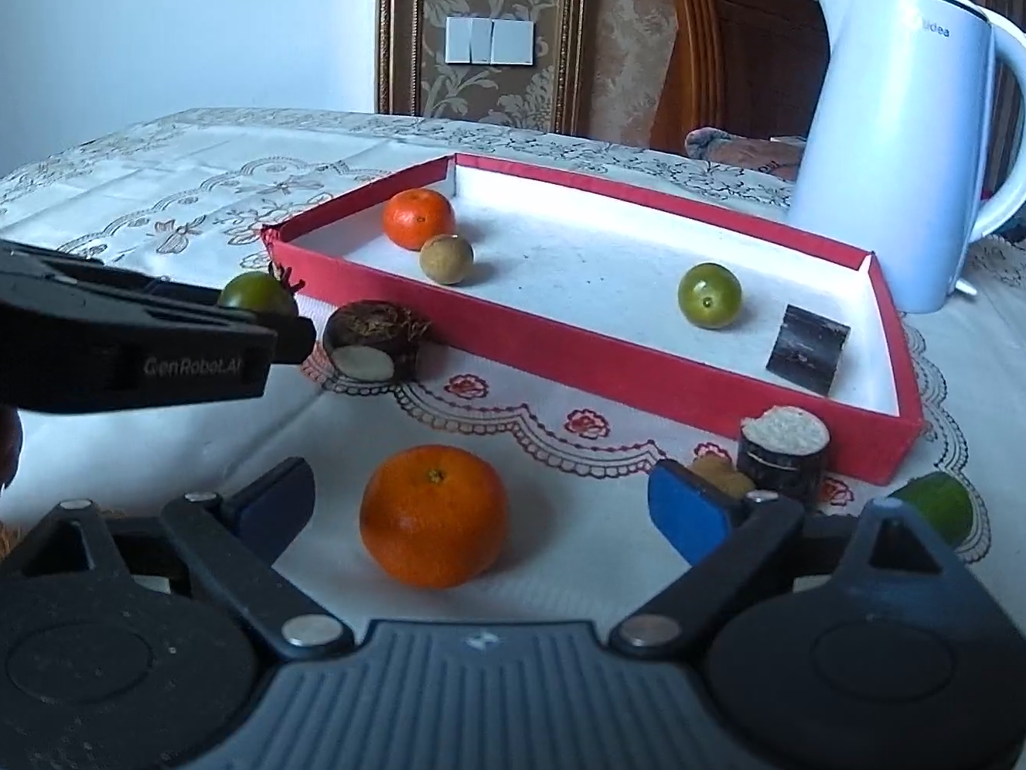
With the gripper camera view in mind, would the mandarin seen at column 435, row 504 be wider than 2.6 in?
Nope
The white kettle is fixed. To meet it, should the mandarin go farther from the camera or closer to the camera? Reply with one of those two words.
Farther
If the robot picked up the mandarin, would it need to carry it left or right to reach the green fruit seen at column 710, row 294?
Right
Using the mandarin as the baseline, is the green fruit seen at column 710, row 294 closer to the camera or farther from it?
Farther
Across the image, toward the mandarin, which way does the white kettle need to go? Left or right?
Left
